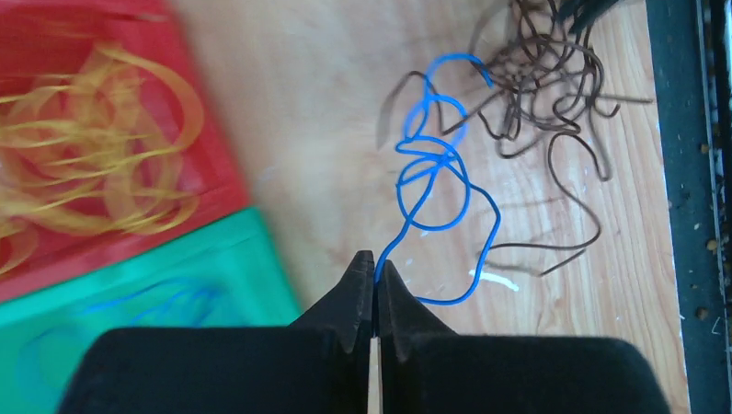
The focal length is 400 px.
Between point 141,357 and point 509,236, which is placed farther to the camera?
point 509,236

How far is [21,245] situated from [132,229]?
92 mm

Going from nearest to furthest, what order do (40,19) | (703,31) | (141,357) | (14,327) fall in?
1. (141,357)
2. (40,19)
3. (703,31)
4. (14,327)

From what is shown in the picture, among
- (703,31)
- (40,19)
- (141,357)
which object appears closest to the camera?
(141,357)

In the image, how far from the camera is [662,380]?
0.852 ft

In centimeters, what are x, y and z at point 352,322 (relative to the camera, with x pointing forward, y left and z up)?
(8.3, 0.3, -2.4)

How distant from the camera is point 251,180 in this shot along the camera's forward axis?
250 mm

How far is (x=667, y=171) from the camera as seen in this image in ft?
0.81

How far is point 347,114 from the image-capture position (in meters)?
0.24

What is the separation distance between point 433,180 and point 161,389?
21.9 cm

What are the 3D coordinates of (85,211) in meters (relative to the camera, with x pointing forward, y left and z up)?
(0.220, 0.154, -0.002)

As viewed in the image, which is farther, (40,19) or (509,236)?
(509,236)

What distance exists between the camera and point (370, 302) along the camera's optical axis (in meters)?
0.10

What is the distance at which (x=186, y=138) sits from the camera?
203mm

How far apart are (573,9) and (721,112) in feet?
0.49

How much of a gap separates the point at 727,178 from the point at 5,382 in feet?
1.45

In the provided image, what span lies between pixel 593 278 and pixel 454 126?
0.13 meters

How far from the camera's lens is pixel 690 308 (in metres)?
0.27

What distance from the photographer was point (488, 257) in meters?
0.25

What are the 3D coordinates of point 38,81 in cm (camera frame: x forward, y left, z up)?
(22.8, 18.5, 7.1)

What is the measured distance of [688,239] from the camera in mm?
255

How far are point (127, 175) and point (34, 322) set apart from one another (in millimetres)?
134

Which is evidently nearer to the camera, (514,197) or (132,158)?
(132,158)
